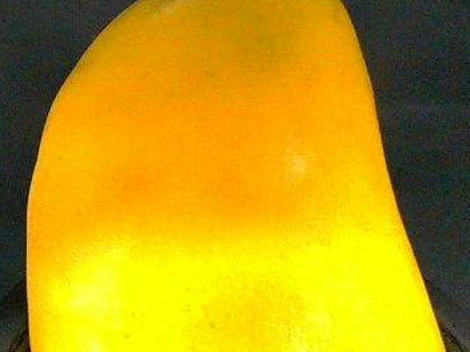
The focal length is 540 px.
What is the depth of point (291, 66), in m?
0.074
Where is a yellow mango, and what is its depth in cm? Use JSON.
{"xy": [228, 261], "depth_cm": 6.7}
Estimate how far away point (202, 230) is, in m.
0.068
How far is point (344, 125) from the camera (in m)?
0.074
